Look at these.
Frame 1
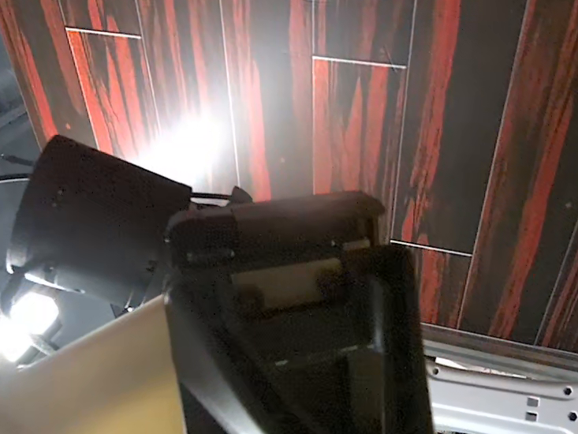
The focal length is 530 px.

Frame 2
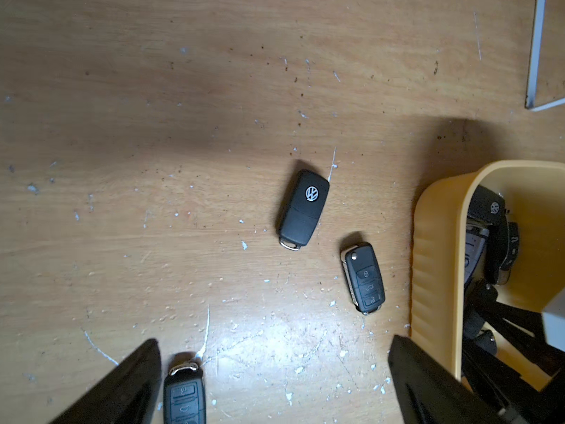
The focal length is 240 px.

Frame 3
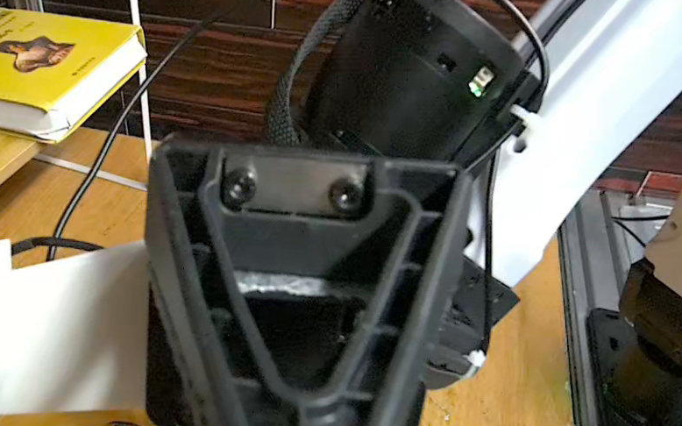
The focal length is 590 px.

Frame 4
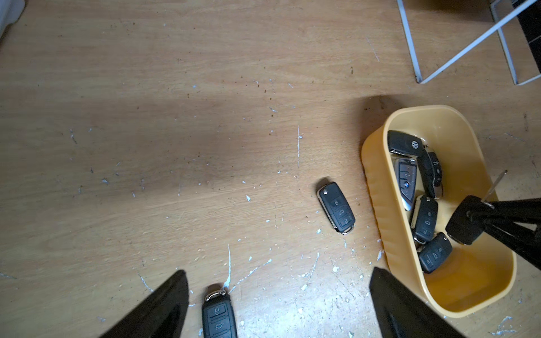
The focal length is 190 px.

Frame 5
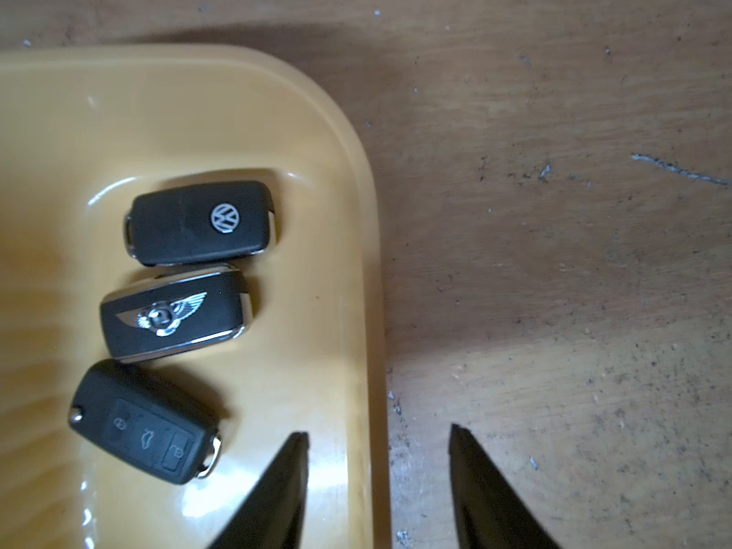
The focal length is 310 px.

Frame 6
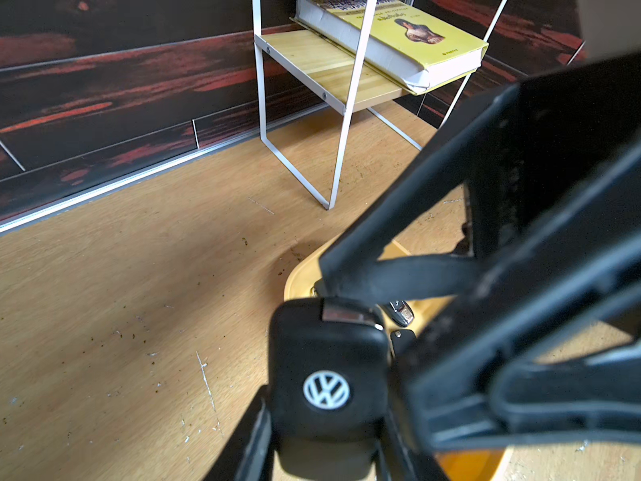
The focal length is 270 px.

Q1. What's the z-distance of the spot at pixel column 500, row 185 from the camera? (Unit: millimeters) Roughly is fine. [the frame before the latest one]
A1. about 158 millimetres

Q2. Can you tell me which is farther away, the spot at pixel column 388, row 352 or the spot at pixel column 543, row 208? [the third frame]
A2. the spot at pixel column 543, row 208

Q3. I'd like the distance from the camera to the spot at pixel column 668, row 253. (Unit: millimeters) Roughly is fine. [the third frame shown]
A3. about 476 millimetres

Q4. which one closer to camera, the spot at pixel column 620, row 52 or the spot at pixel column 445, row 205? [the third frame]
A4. the spot at pixel column 445, row 205

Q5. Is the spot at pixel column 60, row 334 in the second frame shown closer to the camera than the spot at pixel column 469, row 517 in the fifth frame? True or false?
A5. false

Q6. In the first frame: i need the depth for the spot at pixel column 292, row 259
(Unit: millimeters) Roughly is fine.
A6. about 125 millimetres

